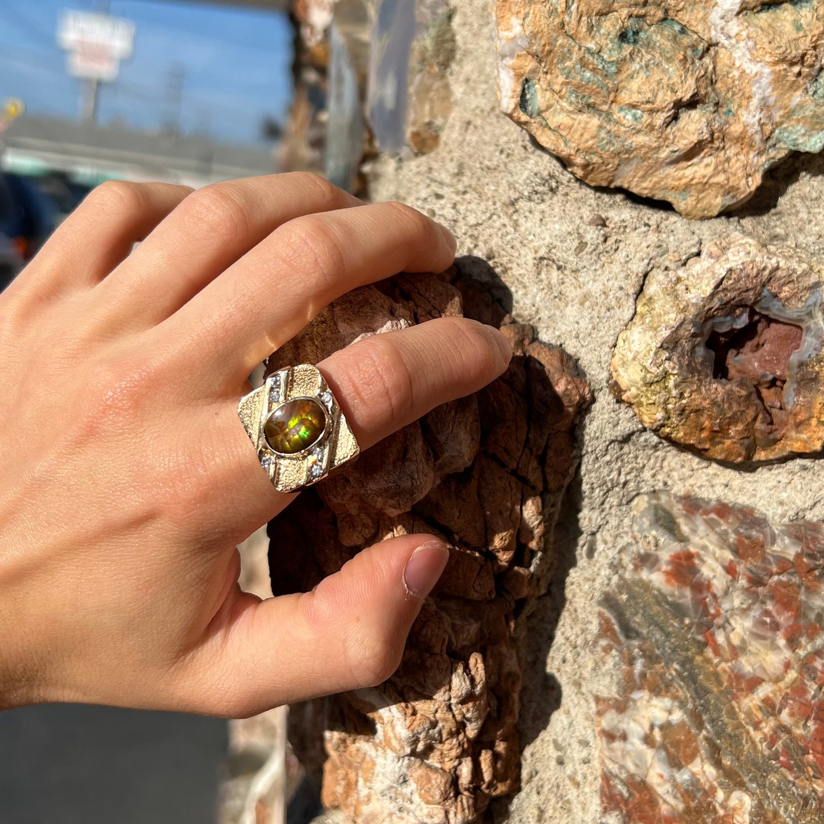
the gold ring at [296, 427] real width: 0.022 m
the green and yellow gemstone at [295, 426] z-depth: 0.199 m
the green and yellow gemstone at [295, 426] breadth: 0.010 m
